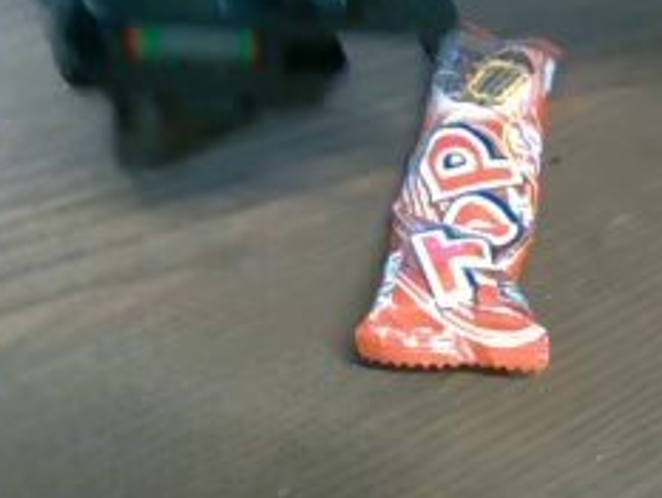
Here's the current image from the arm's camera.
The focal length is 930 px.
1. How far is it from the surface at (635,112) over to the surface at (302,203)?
about 13.2 cm
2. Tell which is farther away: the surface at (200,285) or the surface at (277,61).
the surface at (200,285)
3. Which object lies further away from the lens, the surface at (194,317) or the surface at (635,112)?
the surface at (635,112)
